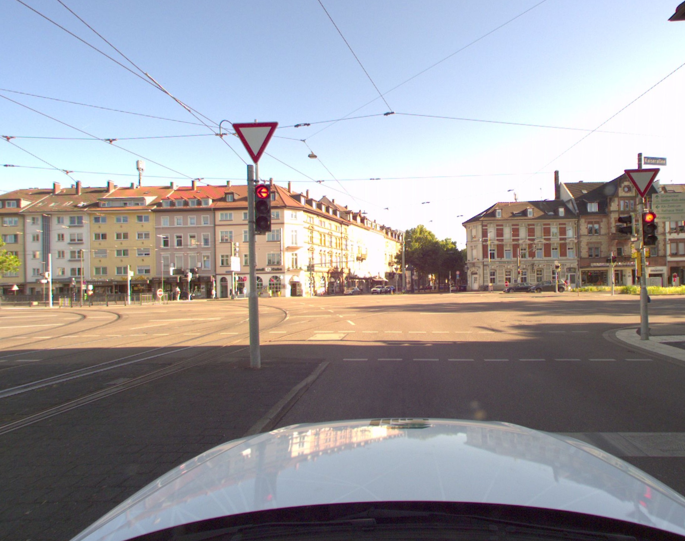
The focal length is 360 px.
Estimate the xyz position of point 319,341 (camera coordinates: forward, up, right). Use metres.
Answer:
(9.17, -1.75, -0.50)

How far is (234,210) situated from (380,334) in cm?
5582

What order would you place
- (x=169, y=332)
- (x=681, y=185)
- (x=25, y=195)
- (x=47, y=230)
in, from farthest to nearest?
(x=25, y=195) > (x=47, y=230) > (x=681, y=185) > (x=169, y=332)

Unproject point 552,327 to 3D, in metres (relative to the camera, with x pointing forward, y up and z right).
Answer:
(10.65, -1.79, 6.74)

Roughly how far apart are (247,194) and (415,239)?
63.5 metres

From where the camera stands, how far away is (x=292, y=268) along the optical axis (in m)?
59.8

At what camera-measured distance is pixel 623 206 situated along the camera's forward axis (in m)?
55.7

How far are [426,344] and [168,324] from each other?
1092 centimetres

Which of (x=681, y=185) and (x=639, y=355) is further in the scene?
(x=681, y=185)

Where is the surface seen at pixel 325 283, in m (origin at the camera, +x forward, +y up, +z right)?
(68.45, -2.40, -2.59)

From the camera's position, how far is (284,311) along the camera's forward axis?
20.9 metres

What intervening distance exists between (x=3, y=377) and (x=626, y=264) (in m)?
65.4

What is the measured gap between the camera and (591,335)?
8.84 meters

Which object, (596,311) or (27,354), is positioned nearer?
(27,354)

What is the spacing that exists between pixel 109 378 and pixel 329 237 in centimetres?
6470

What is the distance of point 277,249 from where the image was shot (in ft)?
198

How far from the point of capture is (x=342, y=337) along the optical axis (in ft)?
31.0

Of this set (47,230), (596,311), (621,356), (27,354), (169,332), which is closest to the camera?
(621,356)

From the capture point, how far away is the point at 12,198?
72.6 metres

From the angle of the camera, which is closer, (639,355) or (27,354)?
(639,355)

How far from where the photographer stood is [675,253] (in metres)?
50.1

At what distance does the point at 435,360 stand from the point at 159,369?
496cm

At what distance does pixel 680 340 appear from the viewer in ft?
24.2
